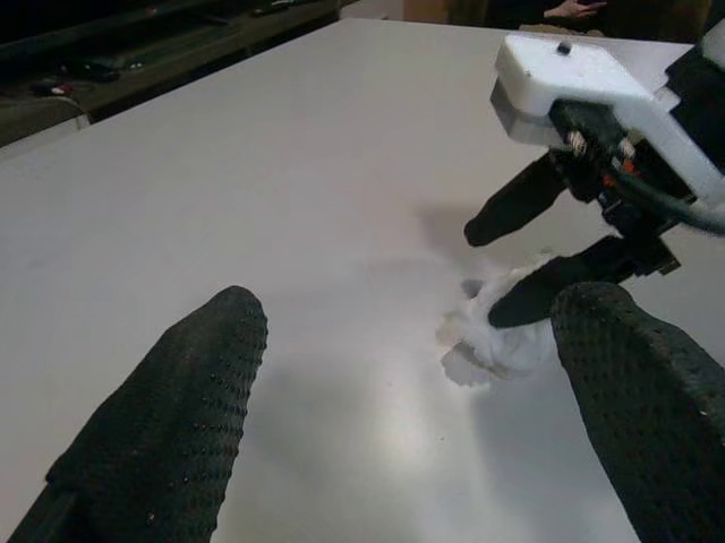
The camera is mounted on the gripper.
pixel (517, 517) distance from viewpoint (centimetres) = 18.2
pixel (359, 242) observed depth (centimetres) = 31.9
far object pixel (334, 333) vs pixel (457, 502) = pixel (334, 333)
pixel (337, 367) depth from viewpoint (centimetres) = 24.1
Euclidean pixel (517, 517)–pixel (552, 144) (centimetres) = 14.8
